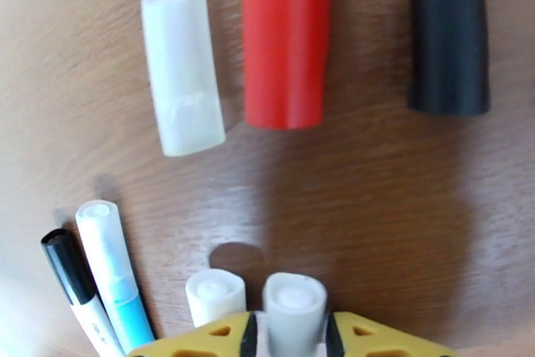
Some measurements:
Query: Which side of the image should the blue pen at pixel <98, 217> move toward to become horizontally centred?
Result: right
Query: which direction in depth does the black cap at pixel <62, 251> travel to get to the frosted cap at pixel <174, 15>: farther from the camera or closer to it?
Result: closer
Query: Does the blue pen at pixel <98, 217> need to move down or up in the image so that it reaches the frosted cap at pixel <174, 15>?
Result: up
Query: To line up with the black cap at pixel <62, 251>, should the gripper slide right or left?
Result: left
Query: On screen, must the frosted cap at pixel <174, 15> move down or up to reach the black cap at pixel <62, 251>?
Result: down
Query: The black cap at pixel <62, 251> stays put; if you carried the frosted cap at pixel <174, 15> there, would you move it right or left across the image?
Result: left
